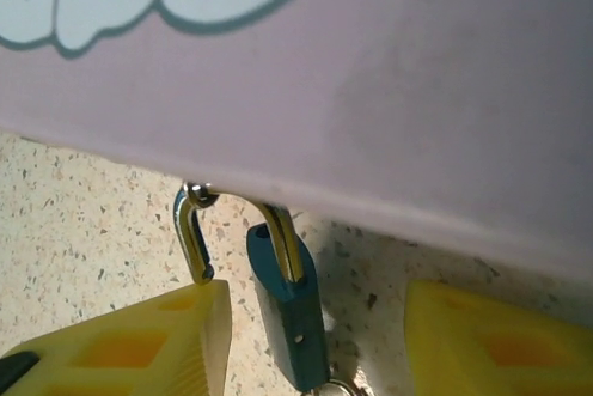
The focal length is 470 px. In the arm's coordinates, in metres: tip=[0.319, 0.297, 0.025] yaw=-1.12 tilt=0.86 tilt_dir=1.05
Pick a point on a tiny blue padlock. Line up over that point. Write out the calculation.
Tiny blue padlock: at (280, 259)
Going straight down, the gripper lands at: (317, 303)
Error right in the picture ≈ 0.002 m
Error up in the picture ≈ 0.009 m
Picture right, in the arm's axes = (cos(yaw), sin(yaw)) = (cos(-1.12), sin(-1.12)) = (0.436, -0.900)
Picture up, in the arm's axes = (-sin(yaw), cos(yaw)) = (0.900, 0.436)
Move = error right × picture right + error up × picture up = 0.002 × (0.436, -0.900) + 0.009 × (0.900, 0.436) = (0.009, 0.002) m
Goal = tip + move = (0.319, 0.297) + (0.009, 0.002) = (0.328, 0.299) m
Distance to move = √(0.009² + 0.002²) = 0.009 m
Lined up before moving (within 0.02 m)? 0.009 < 0.02, so yes
